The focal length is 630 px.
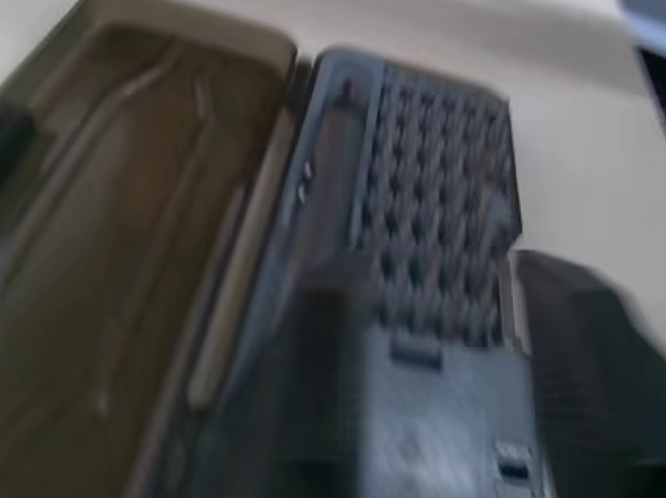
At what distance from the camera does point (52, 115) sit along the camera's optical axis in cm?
19.6

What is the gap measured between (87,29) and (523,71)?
0.605 ft

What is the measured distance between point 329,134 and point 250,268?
0.174 feet

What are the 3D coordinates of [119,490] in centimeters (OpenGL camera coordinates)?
(-4.4, -5.1, -13.5)

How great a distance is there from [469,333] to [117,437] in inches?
3.45

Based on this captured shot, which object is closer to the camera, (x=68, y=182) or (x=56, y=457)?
(x=56, y=457)

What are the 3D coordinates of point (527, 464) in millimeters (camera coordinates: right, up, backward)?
(45, -50, -142)

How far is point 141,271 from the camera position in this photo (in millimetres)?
170

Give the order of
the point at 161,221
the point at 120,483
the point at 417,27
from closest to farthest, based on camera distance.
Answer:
the point at 120,483
the point at 161,221
the point at 417,27

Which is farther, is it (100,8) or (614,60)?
(614,60)

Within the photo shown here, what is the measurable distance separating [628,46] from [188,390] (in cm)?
30.2

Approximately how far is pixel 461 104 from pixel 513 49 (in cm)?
9.1

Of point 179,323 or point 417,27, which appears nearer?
point 179,323

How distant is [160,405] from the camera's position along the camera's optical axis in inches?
5.83

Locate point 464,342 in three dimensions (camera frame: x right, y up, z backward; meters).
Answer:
(0.034, -0.024, -0.161)

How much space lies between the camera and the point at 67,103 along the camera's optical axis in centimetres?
20.0

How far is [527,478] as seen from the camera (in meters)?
0.140

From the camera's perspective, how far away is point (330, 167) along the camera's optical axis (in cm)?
19.0

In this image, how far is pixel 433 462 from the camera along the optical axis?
14.0 centimetres

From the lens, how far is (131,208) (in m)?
0.182

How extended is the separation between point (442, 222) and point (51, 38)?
0.468 feet

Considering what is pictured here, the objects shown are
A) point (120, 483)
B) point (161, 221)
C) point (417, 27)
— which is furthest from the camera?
point (417, 27)

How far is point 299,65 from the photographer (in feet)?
0.782
